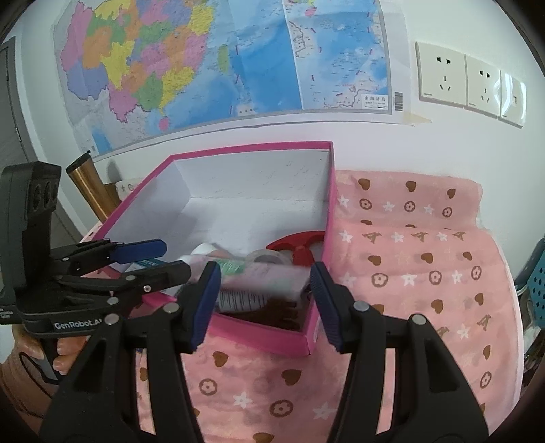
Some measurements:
Q: Tell me the distance from the viewpoint to the spot at pixel (202, 109). Tell me briefly.
A: Roughly 32.2 cm.
Q: checking depth order, the spot at pixel (214, 335) or the spot at pixel (386, 142) nearer the camera? Tell me briefly.
A: Should be the spot at pixel (214, 335).
Q: What distance is the spot at pixel (341, 207) from the camera at? Tell me briefly.
A: Maybe 31.5 cm.
Q: how far the spot at pixel (202, 109) from the spot at pixel (429, 124)
Tell me briefly.
A: Roughly 36.7 cm.
Q: please estimate depth for the spot at pixel (429, 124)
Answer in a sentence.
A: I'd say 21.3 cm.
Q: Depth reading at the spot at pixel (312, 191)? Answer in a sentence.
A: It's roughly 32.3 cm from the lens.
